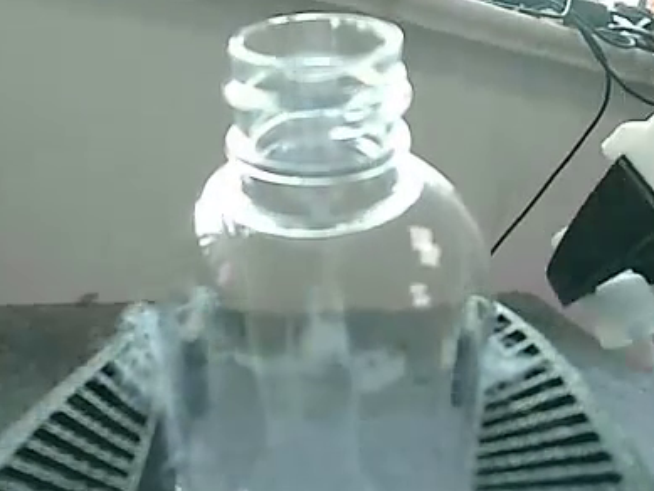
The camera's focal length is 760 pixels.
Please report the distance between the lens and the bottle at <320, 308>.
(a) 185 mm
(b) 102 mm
b
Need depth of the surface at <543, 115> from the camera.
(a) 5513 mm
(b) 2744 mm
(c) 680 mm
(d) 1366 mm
c
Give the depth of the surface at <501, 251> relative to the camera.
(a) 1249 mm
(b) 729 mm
b
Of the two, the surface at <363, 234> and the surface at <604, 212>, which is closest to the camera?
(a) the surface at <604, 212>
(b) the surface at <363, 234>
b
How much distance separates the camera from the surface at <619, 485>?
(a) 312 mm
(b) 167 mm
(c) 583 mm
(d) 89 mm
d
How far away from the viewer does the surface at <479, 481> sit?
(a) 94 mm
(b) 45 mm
a
